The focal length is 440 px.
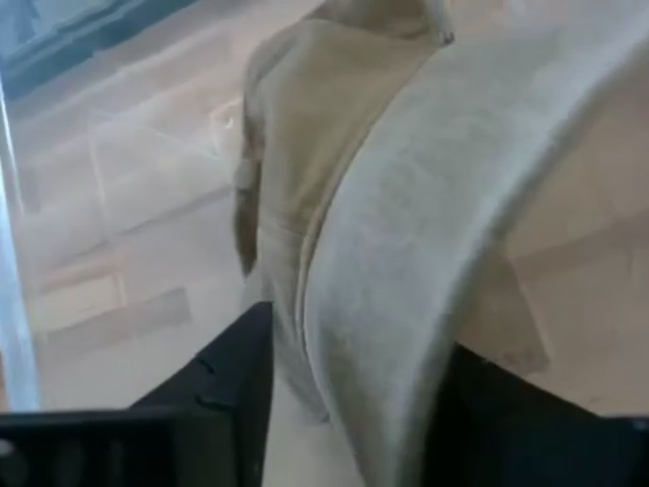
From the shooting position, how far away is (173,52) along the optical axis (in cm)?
30.3

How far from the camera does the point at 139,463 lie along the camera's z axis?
0.116ft

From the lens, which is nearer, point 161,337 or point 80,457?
point 80,457

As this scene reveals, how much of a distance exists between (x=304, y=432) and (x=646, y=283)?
0.650ft

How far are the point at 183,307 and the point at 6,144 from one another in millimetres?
204

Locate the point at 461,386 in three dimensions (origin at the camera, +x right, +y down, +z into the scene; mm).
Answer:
(22, 23, 71)

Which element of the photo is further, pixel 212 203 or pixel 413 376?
pixel 212 203

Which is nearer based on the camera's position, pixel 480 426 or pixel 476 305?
pixel 480 426

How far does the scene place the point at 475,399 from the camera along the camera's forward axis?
6.7cm

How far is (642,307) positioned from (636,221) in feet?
0.145

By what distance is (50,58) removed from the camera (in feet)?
1.063

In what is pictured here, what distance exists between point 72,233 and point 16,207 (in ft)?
0.189

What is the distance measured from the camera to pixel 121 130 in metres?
0.305

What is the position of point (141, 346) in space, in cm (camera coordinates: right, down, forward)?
(-12.3, 6.9, 28.3)

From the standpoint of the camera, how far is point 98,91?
0.312 metres

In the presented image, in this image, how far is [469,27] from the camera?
0.263 meters

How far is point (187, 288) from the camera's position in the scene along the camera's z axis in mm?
281
